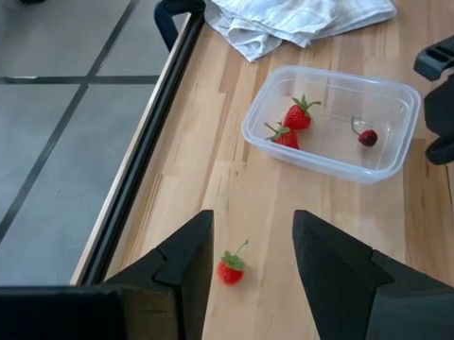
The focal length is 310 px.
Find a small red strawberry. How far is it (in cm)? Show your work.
Location: (230, 268)
Edges: (220, 260), (244, 264)
Size in pixels = sqrt((244 - 220)^2 + (264 - 260)^2) = 24 px
Actual size ≈ 2.5 cm
Distance = focal length * actual size / size in pixels = 310 * 2.5 / 24 = 32.3 cm
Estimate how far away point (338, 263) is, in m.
0.073
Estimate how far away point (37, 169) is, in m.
1.736
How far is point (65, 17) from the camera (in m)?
2.574
